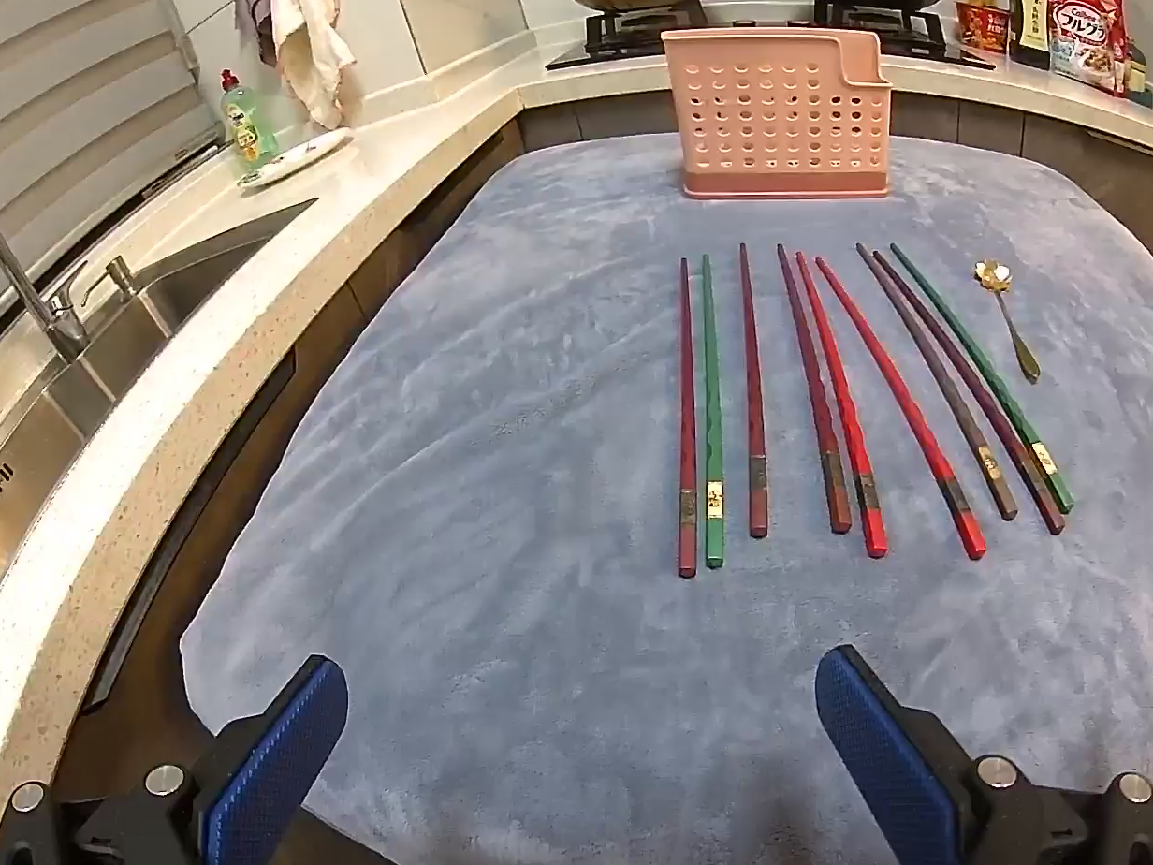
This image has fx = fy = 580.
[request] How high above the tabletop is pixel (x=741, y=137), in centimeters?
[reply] Pixel (x=741, y=137) is 5.5cm above the tabletop.
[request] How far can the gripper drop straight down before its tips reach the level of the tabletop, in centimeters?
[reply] The fingertips are 8.3cm off the tabletop.
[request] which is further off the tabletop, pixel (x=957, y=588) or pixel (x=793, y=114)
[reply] Of pixel (x=957, y=588) and pixel (x=793, y=114), pixel (x=793, y=114) is higher.
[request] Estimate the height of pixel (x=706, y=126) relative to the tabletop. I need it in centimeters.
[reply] Pixel (x=706, y=126) is 6.5cm above the tabletop.
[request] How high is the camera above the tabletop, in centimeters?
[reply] The camera is 20.4cm above the tabletop.
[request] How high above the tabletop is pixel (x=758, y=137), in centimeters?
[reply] Measured up from the tabletop, pixel (x=758, y=137) is at 5.5cm.
